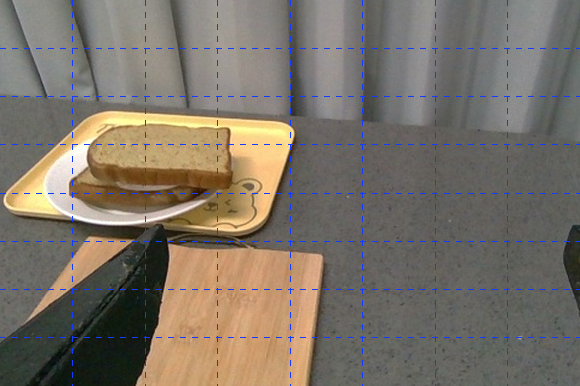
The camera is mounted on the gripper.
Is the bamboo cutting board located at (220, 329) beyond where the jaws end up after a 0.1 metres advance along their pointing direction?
Yes
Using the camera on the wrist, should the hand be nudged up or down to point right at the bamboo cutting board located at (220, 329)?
Down
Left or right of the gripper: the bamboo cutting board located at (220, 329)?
Left
